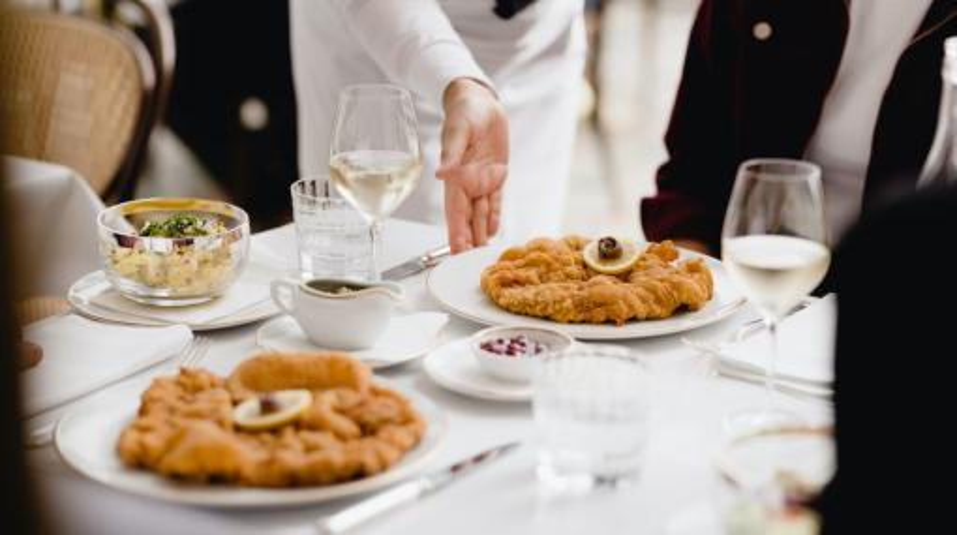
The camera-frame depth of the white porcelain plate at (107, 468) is 4.2 feet.
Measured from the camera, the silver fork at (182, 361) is 5.0 feet away.
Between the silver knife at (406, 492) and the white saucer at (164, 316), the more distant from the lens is the white saucer.
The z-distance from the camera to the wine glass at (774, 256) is 4.6 feet.
